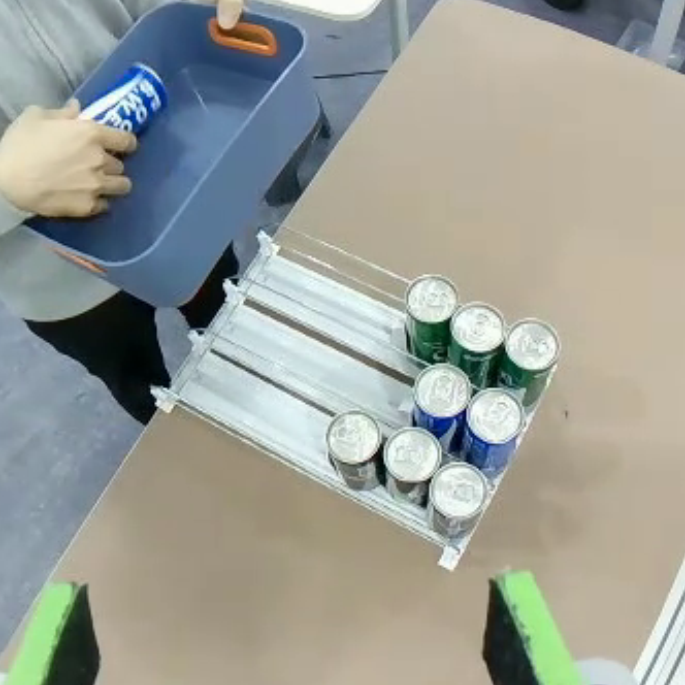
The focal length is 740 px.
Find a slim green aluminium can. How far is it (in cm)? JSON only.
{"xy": [529, 364], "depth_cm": 65.2}
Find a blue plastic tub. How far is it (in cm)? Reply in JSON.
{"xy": [227, 174], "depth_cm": 61.6}
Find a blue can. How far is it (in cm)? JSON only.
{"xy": [139, 95], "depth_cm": 66.8}
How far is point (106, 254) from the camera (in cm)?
67.8
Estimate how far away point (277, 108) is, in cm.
63.9
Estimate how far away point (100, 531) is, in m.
0.797
